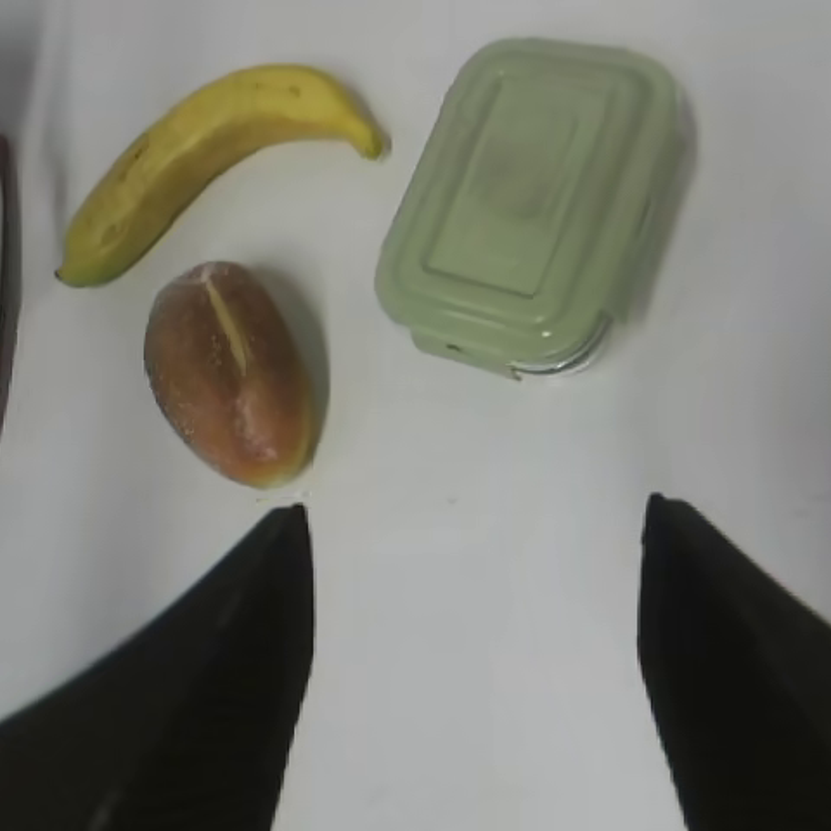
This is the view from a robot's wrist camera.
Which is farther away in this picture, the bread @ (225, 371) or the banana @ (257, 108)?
the banana

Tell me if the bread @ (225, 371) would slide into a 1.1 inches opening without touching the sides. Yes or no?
no

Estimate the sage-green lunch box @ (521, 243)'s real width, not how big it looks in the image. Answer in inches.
4 inches

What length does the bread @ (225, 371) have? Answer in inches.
4 inches

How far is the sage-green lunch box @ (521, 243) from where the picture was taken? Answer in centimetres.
34 centimetres

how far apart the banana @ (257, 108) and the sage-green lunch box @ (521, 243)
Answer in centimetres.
19 centimetres

